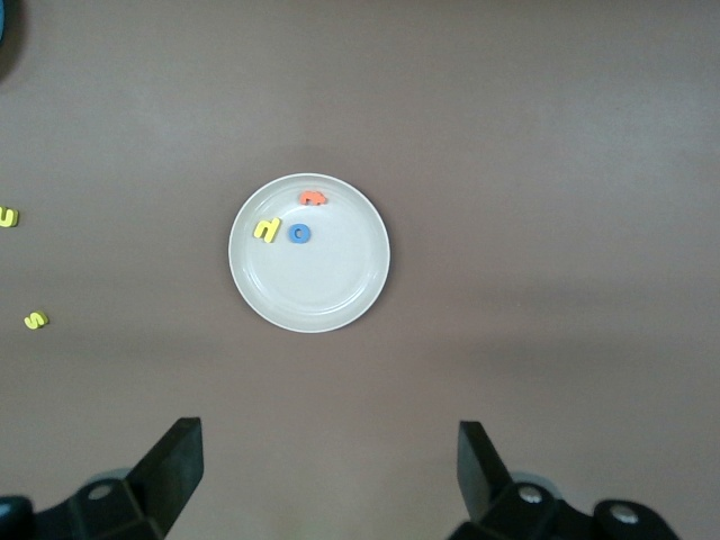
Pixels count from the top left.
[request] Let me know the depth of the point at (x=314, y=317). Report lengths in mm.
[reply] Roughly 565 millimeters.
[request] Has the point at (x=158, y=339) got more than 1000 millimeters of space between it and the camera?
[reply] No
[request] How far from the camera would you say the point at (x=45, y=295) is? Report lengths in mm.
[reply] Approximately 580 millimeters.
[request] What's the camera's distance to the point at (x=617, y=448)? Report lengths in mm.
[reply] Its depth is about 599 millimeters.
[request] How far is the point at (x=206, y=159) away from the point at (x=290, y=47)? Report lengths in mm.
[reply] Around 169 millimeters, point to point.
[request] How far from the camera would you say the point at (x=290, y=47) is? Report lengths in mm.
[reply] Maybe 516 millimeters.
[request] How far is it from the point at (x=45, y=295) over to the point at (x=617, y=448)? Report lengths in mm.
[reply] Looks like 809 millimeters.
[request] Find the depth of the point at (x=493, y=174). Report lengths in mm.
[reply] 538 millimeters from the camera.
